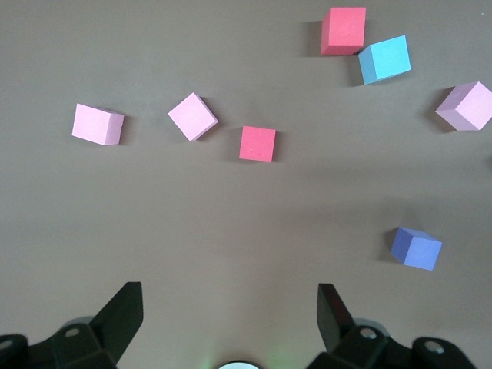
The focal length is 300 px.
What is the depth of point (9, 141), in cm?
60.9
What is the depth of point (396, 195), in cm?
61.8
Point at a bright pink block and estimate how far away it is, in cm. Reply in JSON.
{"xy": [258, 140], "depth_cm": 54.2}
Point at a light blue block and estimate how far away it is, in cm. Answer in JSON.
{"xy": [385, 59], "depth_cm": 51.2}
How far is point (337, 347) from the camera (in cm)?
9.7
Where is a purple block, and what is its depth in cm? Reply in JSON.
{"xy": [465, 109], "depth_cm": 52.5}
